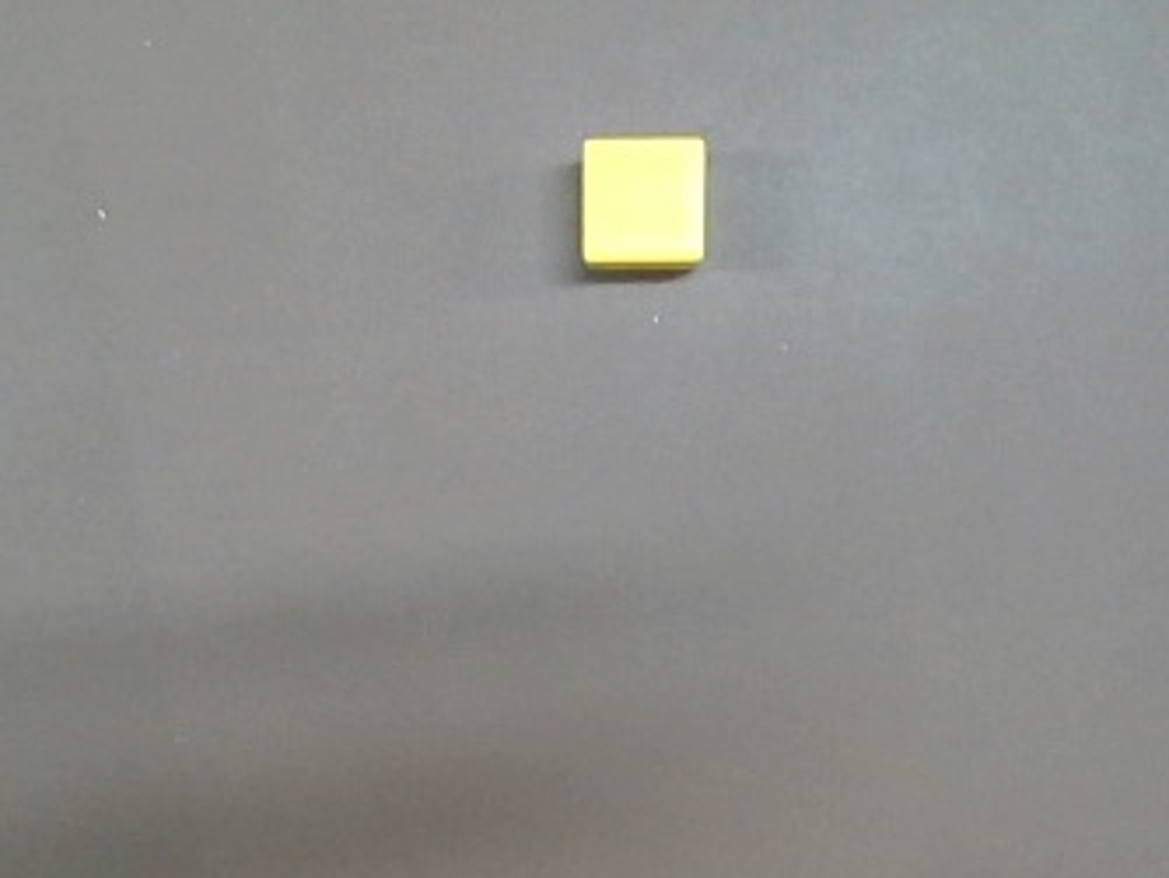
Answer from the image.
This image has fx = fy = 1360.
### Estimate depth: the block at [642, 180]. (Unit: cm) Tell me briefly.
From the lens, the block at [642, 180] is about 56.0 cm away.

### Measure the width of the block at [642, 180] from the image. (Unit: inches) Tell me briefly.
To grasp the block at [642, 180], the gripper must open about 1.9 in.

